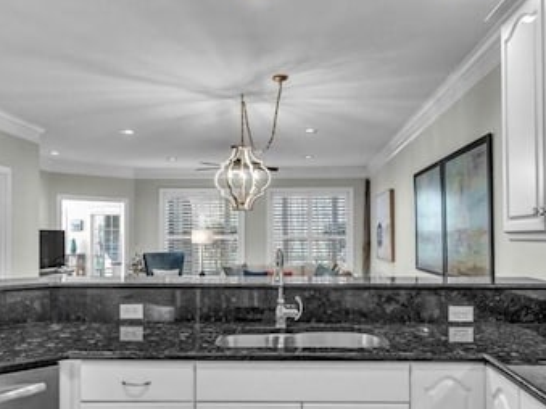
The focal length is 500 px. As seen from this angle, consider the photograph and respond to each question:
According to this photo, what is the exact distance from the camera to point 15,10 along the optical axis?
8.47 feet

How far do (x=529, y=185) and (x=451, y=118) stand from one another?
2135mm

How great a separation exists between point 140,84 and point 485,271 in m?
2.75

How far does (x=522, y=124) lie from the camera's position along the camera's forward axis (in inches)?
72.4

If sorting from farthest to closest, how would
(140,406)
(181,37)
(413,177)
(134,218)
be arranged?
(134,218) > (413,177) > (181,37) > (140,406)

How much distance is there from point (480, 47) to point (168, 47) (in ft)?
6.04

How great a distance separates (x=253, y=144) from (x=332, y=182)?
9.11 ft

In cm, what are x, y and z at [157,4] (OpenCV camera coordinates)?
(-56, -96, 249)

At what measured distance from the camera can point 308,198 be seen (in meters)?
8.67

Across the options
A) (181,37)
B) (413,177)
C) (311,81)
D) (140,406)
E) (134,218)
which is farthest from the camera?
(134,218)

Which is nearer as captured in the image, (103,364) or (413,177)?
(103,364)

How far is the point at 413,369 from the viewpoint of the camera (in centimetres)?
172

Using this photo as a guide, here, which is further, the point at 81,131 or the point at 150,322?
the point at 81,131

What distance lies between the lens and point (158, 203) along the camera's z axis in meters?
8.73

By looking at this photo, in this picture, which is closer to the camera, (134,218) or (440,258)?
(440,258)

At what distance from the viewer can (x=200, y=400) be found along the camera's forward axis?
1.74m

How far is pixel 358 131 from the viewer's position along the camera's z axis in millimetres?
5440

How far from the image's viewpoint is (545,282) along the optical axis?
2.29 metres

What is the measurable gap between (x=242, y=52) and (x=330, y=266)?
17.9ft

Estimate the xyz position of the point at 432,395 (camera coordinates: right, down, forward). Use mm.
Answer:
(555, 663, 1714)

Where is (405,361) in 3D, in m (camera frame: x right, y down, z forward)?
(0.46, 0.55, 1.72)

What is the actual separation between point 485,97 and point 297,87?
136cm

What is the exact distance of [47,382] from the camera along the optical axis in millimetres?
1727
